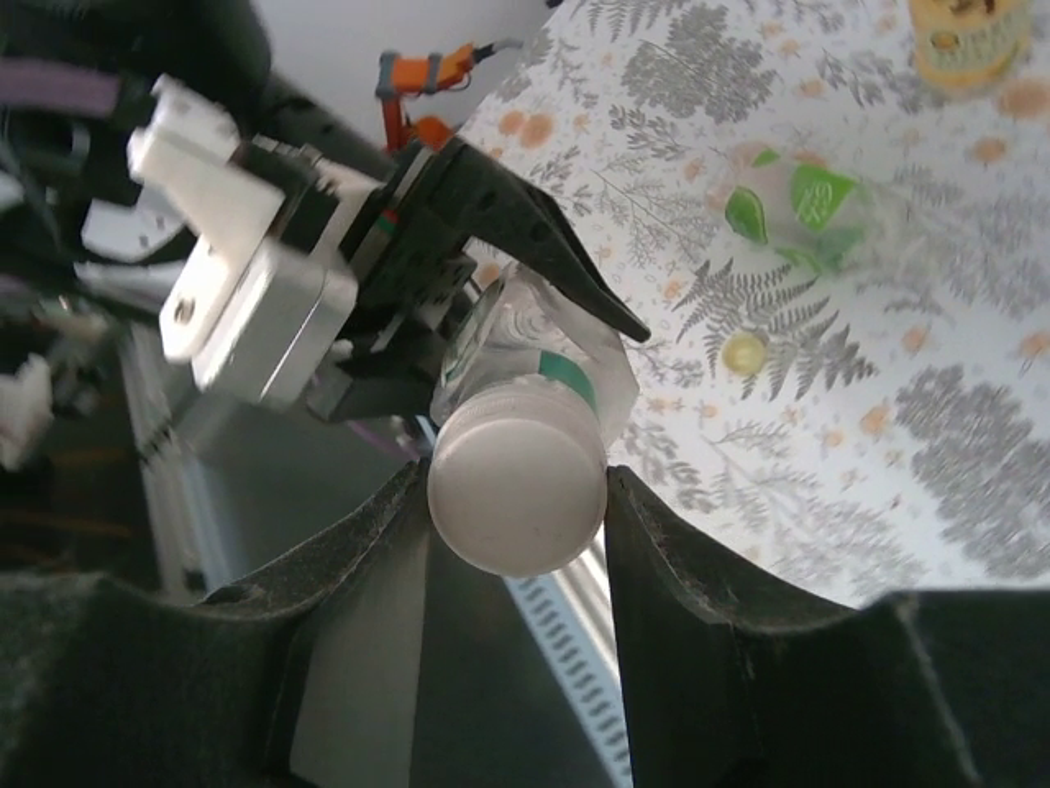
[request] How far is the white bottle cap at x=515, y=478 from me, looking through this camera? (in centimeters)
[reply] Approximately 13.5 cm.
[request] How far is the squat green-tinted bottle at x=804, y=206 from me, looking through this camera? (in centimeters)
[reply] Approximately 41.9 cm.
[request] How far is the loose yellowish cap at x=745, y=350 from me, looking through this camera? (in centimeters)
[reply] Approximately 48.0 cm.
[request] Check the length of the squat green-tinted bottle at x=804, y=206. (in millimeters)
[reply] 137 mm end to end.
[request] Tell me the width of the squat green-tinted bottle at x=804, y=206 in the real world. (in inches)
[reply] 2.6 in wide.
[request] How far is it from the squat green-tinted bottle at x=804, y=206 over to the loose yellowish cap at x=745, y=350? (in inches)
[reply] It's about 4.3 in.
